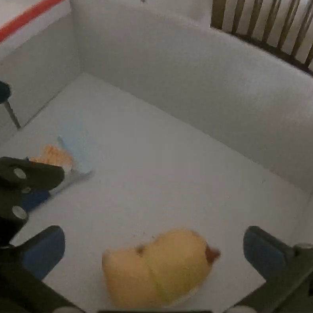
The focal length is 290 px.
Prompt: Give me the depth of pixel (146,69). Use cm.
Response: Around 23.6 cm.

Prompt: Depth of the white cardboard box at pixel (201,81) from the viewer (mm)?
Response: Around 208 mm.

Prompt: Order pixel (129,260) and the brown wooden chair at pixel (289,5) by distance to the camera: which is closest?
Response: Pixel (129,260).

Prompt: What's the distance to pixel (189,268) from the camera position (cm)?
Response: Around 16.5 cm.

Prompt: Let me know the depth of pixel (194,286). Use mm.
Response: Around 167 mm.

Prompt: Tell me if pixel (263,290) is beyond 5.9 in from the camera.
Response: No.

